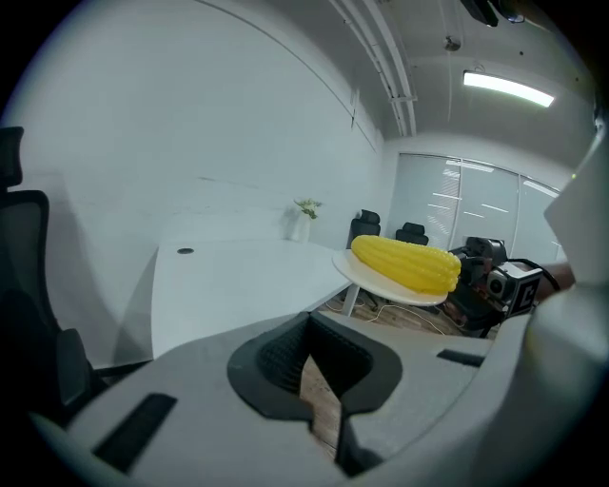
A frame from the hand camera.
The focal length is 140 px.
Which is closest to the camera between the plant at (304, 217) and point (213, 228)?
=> point (213, 228)
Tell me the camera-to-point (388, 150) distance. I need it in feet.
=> 7.7
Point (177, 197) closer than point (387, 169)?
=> yes
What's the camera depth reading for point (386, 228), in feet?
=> 8.4
